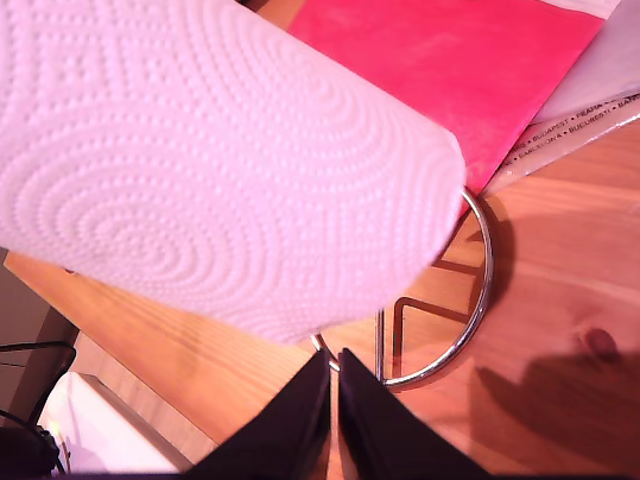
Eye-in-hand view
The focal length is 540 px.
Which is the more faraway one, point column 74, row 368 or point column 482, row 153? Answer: point column 74, row 368
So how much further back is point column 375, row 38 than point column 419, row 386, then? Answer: 4.1 inches
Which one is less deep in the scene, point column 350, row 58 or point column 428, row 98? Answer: point column 428, row 98
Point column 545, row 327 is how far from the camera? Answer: 10.3 inches
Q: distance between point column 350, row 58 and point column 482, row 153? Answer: 5.8 inches
